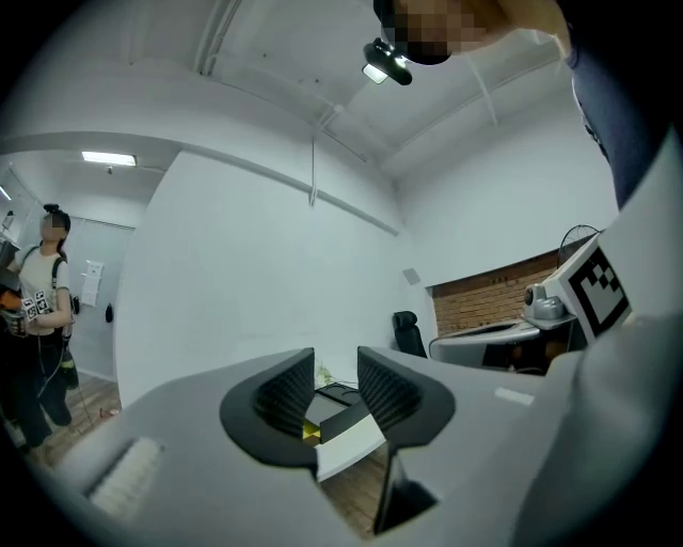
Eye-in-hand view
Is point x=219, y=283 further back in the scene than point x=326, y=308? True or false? False.
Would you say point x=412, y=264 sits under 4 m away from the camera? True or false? True.
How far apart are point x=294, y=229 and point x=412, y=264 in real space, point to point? Approx. 1.584 m.
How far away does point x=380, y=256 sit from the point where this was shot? Approx. 1.525 m.
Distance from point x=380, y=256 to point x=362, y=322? Approx. 0.662 m.
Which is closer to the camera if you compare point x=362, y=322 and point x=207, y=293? Point x=207, y=293.
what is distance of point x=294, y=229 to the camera Approx. 0.981 m.
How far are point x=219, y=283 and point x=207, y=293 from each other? Approx. 0.071 m.
